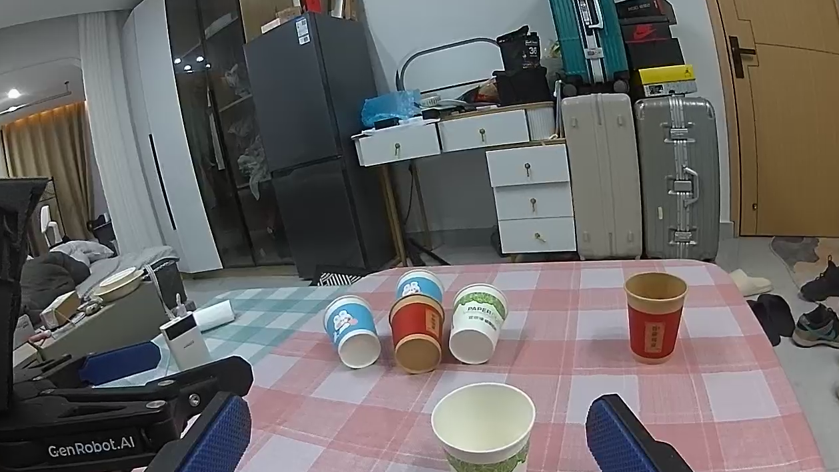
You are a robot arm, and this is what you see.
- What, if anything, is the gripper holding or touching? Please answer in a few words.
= Nothing is visibly held.
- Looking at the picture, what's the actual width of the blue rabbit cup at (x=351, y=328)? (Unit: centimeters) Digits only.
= 6.3
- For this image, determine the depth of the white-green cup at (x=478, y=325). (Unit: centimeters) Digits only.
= 46.4
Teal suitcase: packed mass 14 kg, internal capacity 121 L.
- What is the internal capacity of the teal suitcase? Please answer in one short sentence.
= The internal capacity of the teal suitcase is 121 L.
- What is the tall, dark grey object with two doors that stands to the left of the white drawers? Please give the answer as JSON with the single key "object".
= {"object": "refrigerator"}
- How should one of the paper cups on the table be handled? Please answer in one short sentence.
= It should be gripped gently by its sides so that the thin paper wall is not crushed.
